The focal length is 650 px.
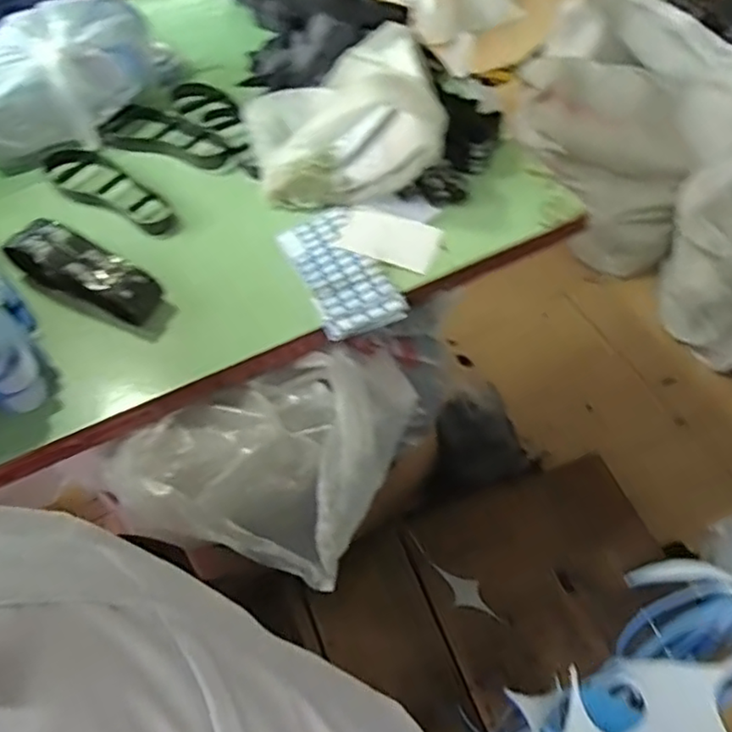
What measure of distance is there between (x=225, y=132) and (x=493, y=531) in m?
1.042

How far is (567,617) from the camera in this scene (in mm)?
1380

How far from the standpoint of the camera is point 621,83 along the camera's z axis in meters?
1.709

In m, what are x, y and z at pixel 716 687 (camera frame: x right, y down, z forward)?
(0.226, 0.208, 0.419)

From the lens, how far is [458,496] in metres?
1.591

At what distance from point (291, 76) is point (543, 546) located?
3.695ft

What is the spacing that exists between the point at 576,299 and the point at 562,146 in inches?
17.30

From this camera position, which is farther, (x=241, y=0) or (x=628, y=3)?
(x=628, y=3)

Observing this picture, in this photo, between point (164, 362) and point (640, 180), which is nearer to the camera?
point (164, 362)

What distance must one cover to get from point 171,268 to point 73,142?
13.08 inches

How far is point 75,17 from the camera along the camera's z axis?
1.124 meters

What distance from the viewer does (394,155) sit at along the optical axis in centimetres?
107.8

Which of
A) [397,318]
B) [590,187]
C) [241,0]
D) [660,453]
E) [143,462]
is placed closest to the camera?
[143,462]

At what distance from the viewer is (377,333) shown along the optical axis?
1.057 m

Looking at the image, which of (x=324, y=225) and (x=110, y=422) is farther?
(x=324, y=225)

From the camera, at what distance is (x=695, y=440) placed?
1.675m

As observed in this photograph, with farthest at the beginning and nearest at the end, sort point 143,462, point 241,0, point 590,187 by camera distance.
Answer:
point 590,187 → point 241,0 → point 143,462

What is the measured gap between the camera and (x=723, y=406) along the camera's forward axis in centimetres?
173.4

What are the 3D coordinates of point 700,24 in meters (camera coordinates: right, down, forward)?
(0.900, -0.918, 1.748)

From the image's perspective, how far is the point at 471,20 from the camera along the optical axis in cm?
261.2

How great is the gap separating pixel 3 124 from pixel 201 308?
1.533ft

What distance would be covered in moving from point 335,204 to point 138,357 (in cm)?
41.5

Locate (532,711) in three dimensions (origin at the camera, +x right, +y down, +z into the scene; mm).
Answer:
(114, 237, 446)
